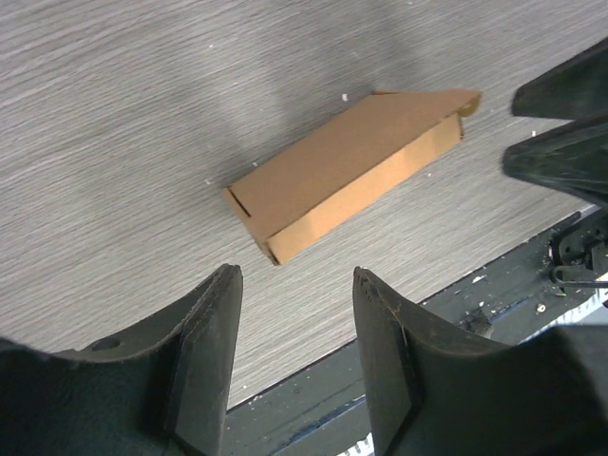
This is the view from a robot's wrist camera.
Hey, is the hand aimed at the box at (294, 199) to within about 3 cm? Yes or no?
Yes.
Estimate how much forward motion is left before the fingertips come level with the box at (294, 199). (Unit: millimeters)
56 mm more.
